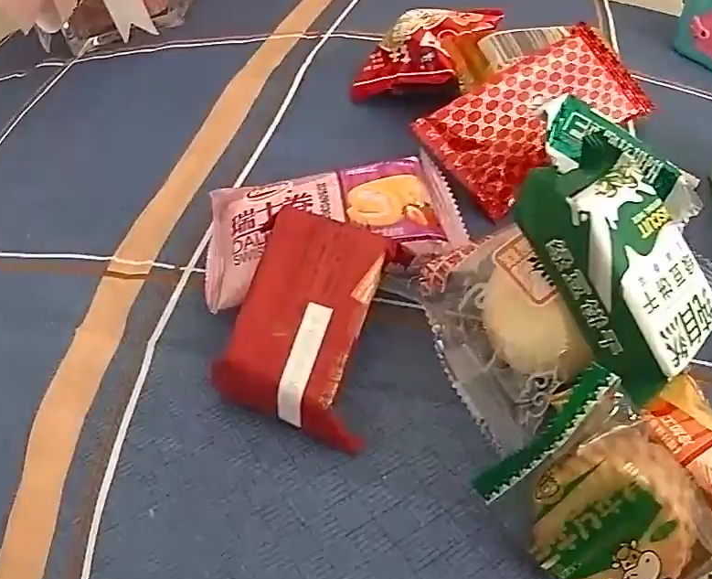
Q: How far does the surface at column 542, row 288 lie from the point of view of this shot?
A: The camera sees the surface at column 542, row 288 at a depth of 173 millimeters.
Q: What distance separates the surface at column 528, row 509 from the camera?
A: From the viewpoint of this photo, the surface at column 528, row 509 is 169 millimeters away.
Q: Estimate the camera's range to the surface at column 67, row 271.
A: The z-distance from the camera to the surface at column 67, row 271 is 258 millimeters.
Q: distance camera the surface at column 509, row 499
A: Relative to the camera, the surface at column 509, row 499 sits at a depth of 172 millimeters.
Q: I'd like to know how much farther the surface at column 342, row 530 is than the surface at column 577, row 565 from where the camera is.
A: Measured from the camera, the surface at column 342, row 530 sits behind the surface at column 577, row 565 by 30 millimeters.
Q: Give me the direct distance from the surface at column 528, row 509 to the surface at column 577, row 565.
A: The distance separating the surface at column 528, row 509 and the surface at column 577, row 565 is roughly 30 millimeters.
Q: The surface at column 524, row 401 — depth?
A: Seen from the camera, the surface at column 524, row 401 lies at a depth of 170 millimeters.
